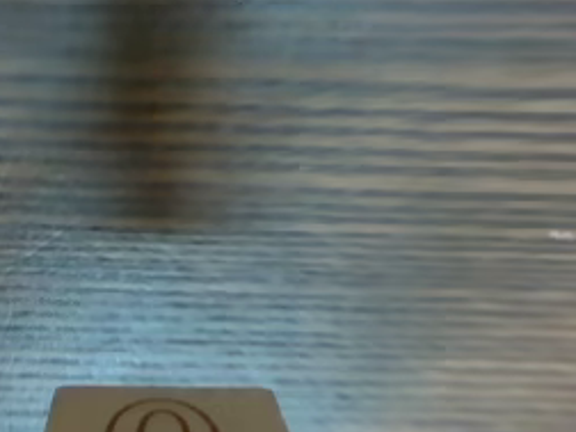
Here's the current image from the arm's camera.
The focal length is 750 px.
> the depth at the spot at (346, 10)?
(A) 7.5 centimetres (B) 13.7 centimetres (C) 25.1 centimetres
B
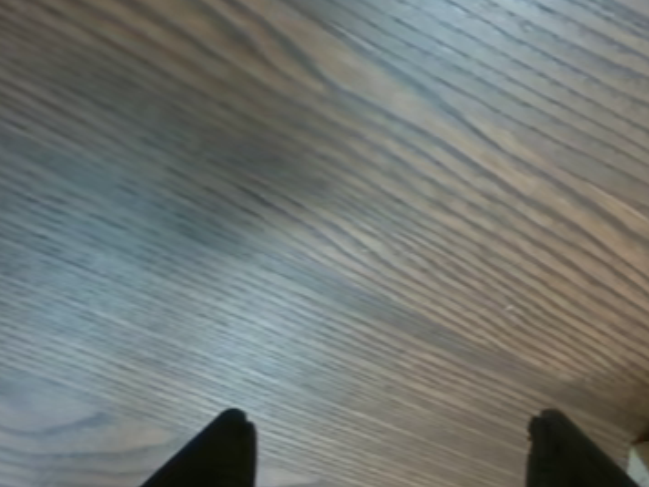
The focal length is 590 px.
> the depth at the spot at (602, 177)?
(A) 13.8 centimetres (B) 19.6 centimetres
B
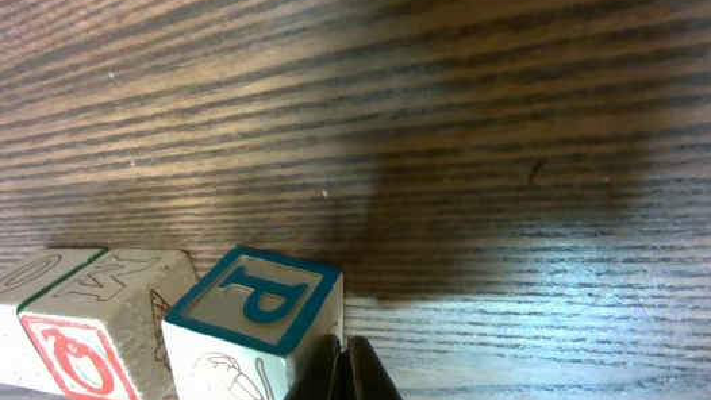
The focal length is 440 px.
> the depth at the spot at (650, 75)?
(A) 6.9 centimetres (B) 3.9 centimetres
A
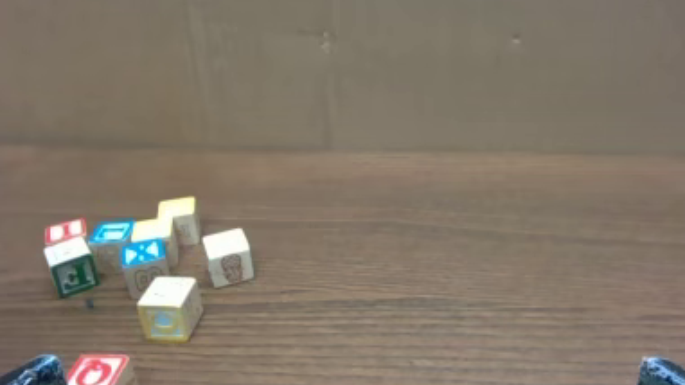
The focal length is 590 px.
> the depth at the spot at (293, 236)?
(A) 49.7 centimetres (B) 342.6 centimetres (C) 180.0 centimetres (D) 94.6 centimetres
A
